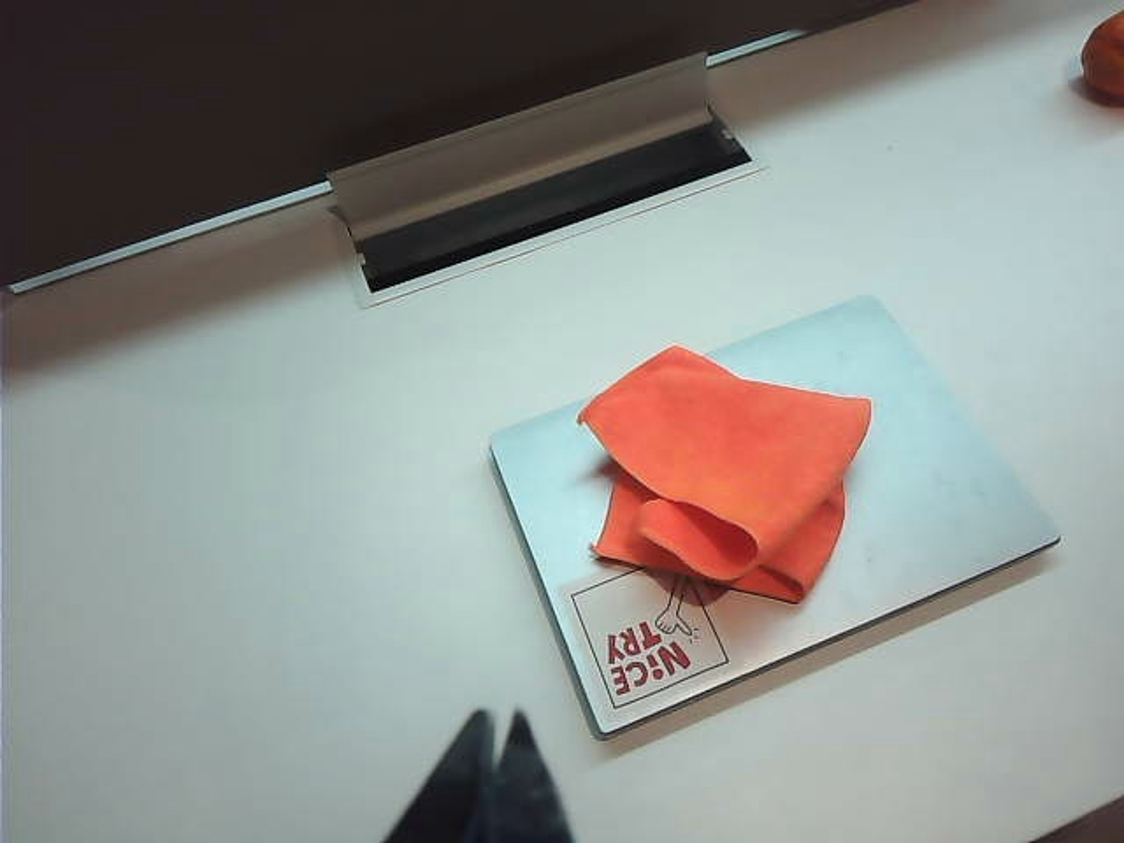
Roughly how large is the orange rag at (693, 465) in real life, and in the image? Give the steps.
True span ≈ 17.0 cm
Endpoints: (601, 441), (843, 506)
Span in the image = √((843 − 601)² + (506 − 441)²) = 251 px
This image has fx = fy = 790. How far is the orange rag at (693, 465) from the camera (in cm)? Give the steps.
Distance from the camera = focal length × true span / span in the image = 790 × 17.0 / 251 = 53.5 cm
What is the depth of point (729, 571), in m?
0.471
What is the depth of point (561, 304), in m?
0.689
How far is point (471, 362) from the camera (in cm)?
66.2
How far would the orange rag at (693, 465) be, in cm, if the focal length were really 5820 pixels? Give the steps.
Distance from the camera = focal length × true span / span in the image = 5820 × 17.0 / 251 = 394.2 cm
